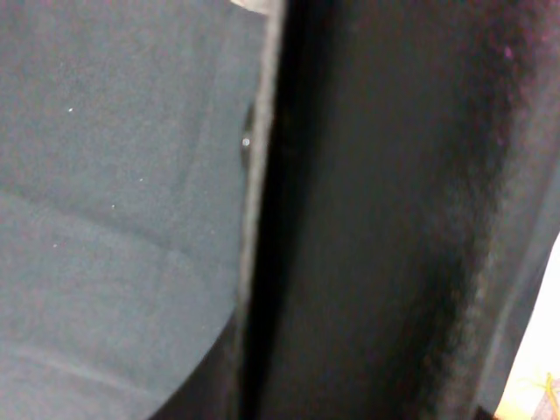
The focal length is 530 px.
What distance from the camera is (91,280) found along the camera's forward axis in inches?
11.78

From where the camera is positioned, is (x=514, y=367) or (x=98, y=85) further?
(x=514, y=367)

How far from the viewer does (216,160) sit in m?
0.284

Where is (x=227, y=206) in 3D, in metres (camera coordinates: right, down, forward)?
(-0.029, 0.000, 0.292)

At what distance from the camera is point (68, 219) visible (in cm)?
28.7

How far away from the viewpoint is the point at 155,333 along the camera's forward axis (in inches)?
12.33

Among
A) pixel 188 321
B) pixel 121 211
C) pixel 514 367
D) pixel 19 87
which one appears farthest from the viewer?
pixel 514 367

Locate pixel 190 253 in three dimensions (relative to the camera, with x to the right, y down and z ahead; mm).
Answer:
(-50, 26, 299)

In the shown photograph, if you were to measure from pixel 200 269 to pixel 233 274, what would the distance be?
1.9 centimetres

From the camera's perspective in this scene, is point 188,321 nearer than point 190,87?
No

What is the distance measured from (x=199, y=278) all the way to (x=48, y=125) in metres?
0.113

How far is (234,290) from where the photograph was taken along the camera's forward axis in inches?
12.16

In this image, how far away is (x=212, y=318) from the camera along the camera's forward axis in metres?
0.313

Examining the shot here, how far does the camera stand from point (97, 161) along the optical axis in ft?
0.916

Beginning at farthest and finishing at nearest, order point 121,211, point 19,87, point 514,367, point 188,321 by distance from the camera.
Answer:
1. point 514,367
2. point 188,321
3. point 121,211
4. point 19,87

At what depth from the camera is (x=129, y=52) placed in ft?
0.866

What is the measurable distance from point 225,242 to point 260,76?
9.3 centimetres

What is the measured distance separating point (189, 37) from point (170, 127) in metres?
0.046

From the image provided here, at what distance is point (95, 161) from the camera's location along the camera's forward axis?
279mm

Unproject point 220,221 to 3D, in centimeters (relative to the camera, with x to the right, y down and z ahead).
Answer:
(-3.3, 0.8, 29.5)

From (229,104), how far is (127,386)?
7.07 inches

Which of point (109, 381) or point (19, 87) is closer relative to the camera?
point (19, 87)

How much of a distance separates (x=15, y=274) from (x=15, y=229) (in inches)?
1.03
